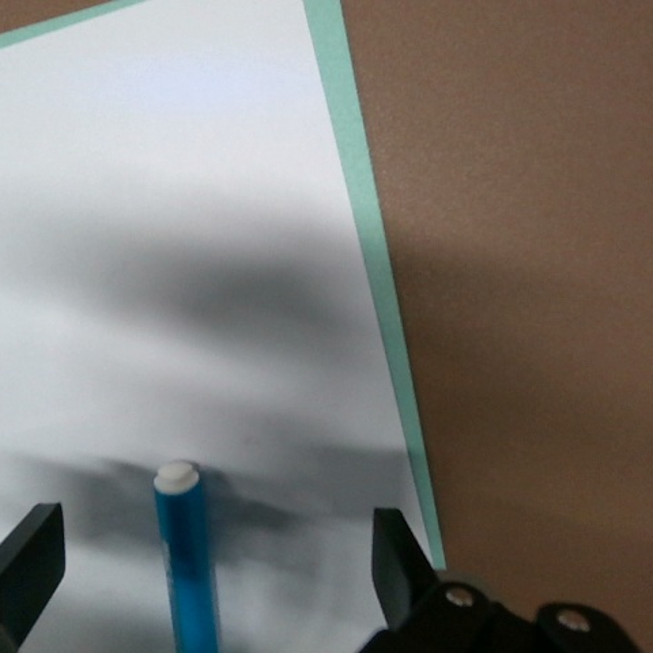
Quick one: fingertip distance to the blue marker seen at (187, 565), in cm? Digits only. 3.0
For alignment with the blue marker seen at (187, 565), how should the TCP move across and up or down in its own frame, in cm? left by 1.3, down by 2.3
